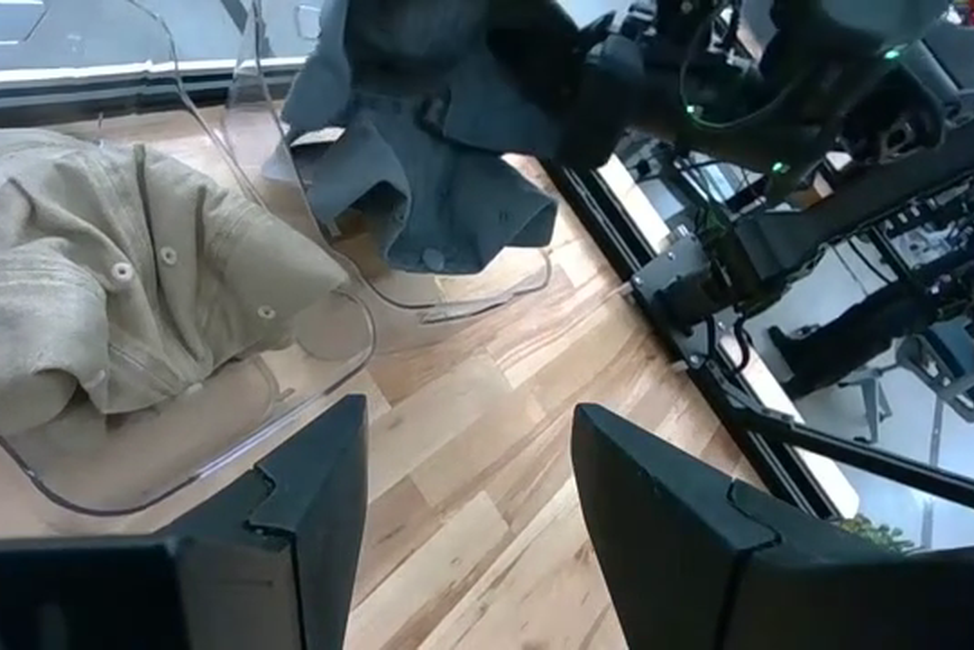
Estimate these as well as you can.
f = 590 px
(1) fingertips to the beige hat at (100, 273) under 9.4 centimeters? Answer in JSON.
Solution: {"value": false}
